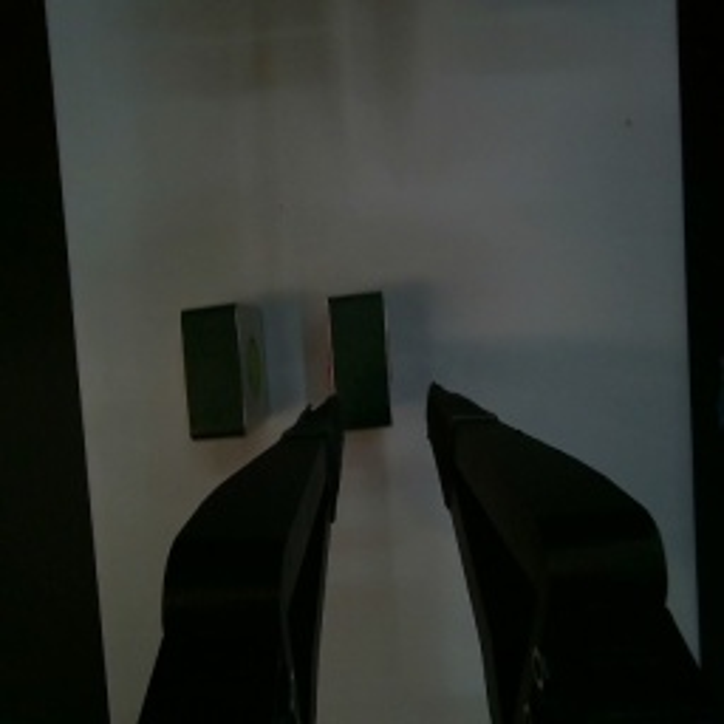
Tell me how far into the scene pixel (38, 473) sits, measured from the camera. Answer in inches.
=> About 7.9in
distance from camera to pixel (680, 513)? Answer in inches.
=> About 7.7in
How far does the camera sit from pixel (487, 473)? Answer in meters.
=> About 0.095m
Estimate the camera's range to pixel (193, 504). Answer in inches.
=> About 7.8in
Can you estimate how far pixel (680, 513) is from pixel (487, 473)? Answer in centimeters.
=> About 15.5cm
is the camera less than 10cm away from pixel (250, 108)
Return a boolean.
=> False
